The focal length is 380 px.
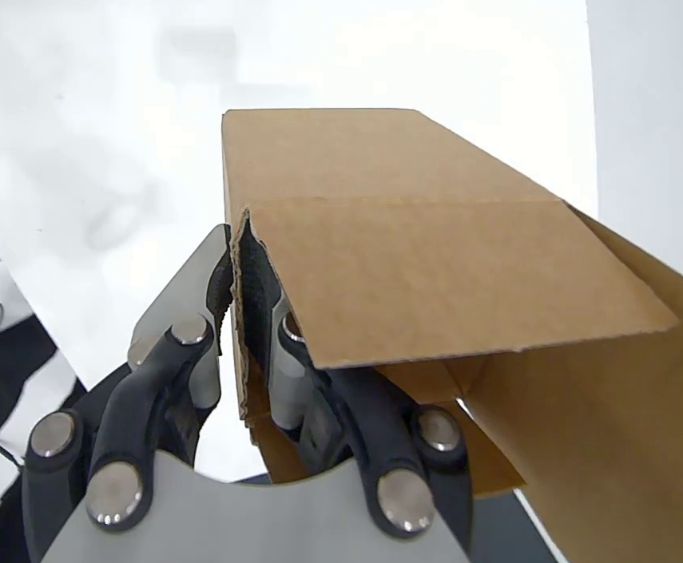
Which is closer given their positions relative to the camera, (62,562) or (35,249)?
(62,562)

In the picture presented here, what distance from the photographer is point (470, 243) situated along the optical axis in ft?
0.328

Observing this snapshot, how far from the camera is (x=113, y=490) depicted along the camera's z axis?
5.5 cm

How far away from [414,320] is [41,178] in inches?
14.65

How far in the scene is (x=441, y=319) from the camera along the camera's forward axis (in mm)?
82

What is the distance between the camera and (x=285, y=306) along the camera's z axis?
8.1 centimetres

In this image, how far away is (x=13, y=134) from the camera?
0.275 metres

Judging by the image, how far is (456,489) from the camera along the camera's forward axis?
7.0 cm

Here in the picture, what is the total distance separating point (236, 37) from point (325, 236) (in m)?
0.287

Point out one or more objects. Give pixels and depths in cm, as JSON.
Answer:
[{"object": "carton", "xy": [412, 243], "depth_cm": 9.5}]

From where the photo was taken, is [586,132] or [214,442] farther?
[214,442]

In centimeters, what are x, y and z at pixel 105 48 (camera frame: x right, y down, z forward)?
(-19.4, -19.1, 26.6)

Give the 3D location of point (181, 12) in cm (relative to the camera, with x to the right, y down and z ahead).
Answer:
(-12.8, -21.7, 26.9)

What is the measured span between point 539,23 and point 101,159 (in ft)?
1.346

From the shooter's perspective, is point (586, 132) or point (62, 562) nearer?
point (62, 562)

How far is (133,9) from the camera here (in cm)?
26.0

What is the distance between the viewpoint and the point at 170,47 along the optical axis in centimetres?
27.9
